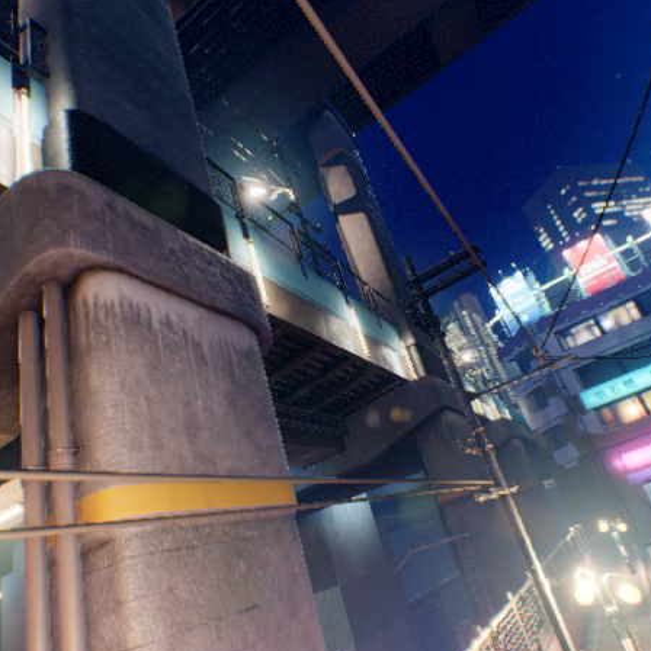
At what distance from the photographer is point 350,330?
14.8m

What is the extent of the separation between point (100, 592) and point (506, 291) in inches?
1462

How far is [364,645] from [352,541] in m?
5.18

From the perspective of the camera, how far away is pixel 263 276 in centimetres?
1146

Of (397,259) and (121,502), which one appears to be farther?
(397,259)

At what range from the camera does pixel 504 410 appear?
35389mm

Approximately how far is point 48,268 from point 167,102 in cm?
566

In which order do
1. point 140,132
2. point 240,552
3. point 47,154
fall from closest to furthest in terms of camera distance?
point 240,552
point 47,154
point 140,132

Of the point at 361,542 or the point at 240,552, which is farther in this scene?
the point at 361,542

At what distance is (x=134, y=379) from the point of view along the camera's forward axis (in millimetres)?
5576

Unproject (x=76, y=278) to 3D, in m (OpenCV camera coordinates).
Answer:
(-3.10, -0.55, 6.07)

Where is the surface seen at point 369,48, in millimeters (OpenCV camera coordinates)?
(2092, -12463, 22480)

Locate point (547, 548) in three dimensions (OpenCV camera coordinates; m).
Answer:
(12.91, 13.04, 25.32)

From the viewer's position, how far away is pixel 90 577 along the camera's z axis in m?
4.63

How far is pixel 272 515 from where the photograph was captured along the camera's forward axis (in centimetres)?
642

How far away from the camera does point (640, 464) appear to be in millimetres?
27825

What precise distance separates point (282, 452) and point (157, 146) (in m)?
5.89

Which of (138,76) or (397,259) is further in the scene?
(397,259)

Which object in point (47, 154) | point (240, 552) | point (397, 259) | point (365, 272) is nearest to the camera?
point (240, 552)

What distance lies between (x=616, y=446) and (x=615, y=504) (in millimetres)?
3683

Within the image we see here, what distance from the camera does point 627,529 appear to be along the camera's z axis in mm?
26774

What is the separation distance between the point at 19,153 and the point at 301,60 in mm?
18217

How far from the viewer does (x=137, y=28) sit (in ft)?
34.4
